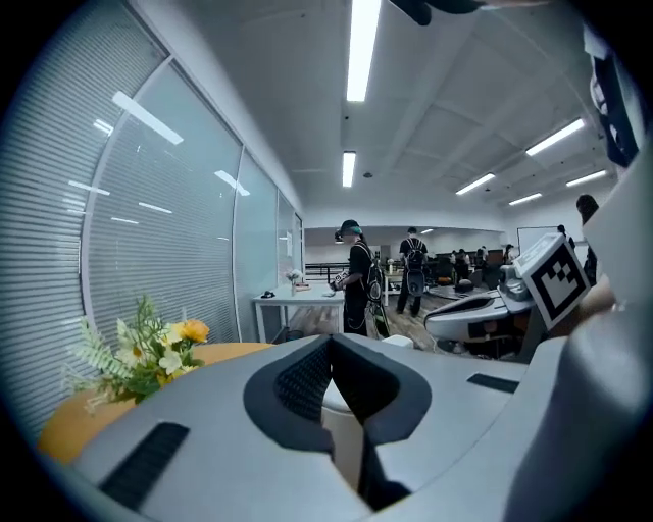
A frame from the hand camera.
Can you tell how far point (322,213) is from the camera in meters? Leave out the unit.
4.31
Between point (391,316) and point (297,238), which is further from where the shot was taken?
point (297,238)
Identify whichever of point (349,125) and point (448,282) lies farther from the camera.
point (448,282)
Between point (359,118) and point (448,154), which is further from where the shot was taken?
point (448,154)
